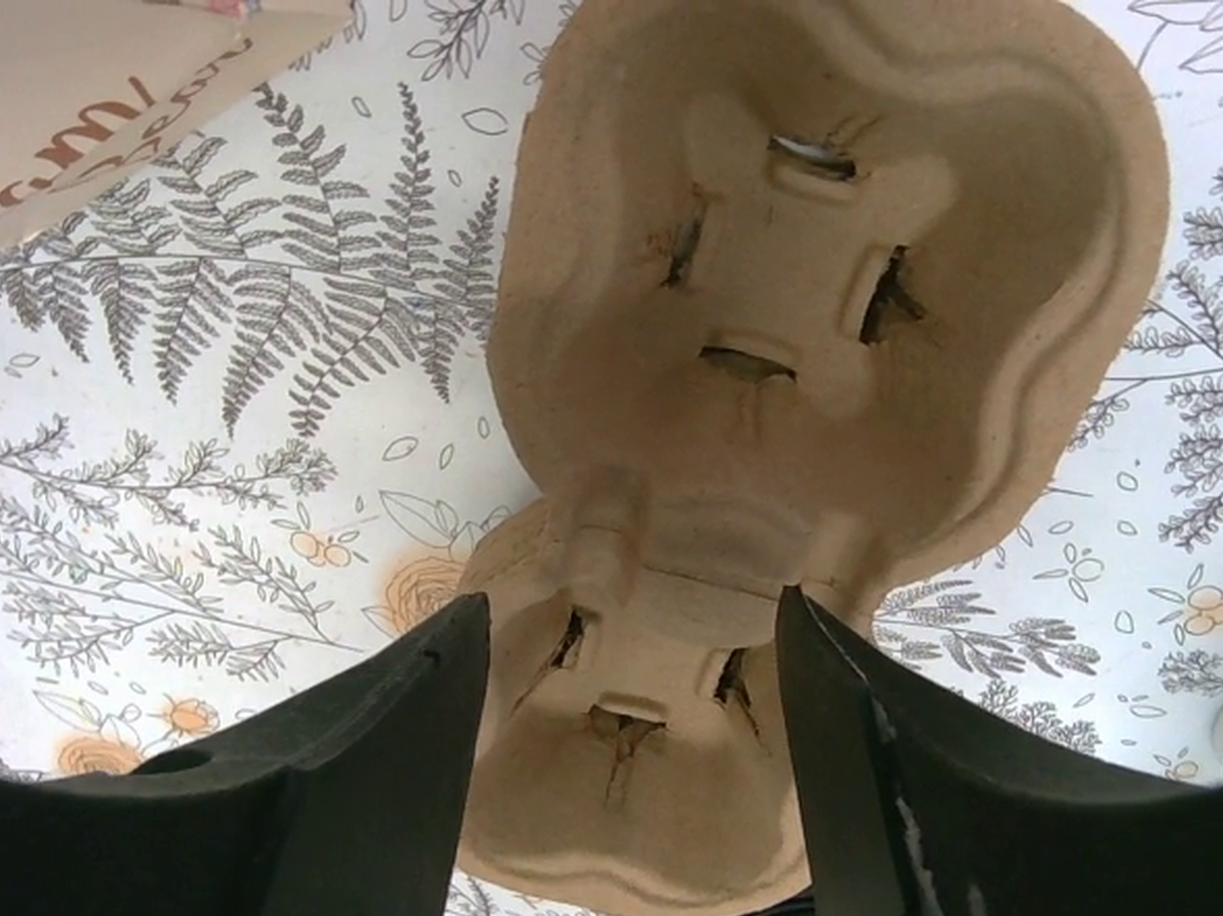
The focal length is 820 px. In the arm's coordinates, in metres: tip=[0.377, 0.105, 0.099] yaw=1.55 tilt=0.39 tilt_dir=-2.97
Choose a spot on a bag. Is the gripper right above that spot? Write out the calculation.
Bag: pixel (88, 84)
Where the gripper would land: (639, 566)
Offset right in the image: about -0.087 m
Offset up in the image: about 0.086 m
Image right, in the arm's axes = (cos(yaw), sin(yaw)) = (cos(1.55), sin(1.55)) = (0.021, 1.000)
Image up, in the arm's axes = (-sin(yaw), cos(yaw)) = (-1.000, 0.021)
Move = offset right * image right + offset up * image up = -0.087 * (0.021, 1.000) + 0.086 * (-1.000, 0.021) = (-0.088, -0.085) m
New position = tip + move = (0.377, 0.105) + (-0.088, -0.085) = (0.289, 0.020) m
Distance to move = sqrt((-0.088)^2 + (-0.085)^2) = 0.122 m
Lined up (within 0.02 m)? 0.122 >= 0.02, so no
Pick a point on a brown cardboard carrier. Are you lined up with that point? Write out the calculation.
Brown cardboard carrier: pixel (835, 244)
Where the gripper would land: (639, 566)
Offset right in the image: about 0.038 m
Offset up in the image: about 0.055 m
Image right, in the arm's axes = (cos(yaw), sin(yaw)) = (cos(1.55), sin(1.55)) = (0.021, 1.000)
Image up, in the arm's axes = (-sin(yaw), cos(yaw)) = (-1.000, 0.021)
Move = offset right * image right + offset up * image up = 0.038 * (0.021, 1.000) + 0.055 * (-1.000, 0.021) = (-0.054, 0.039) m
New position = tip + move = (0.377, 0.105) + (-0.054, 0.039) = (0.323, 0.144) m
Distance to move = sqrt((-0.054)^2 + 0.039^2) = 0.067 m
Lined up (within 0.02 m)? 0.067 >= 0.02, so no
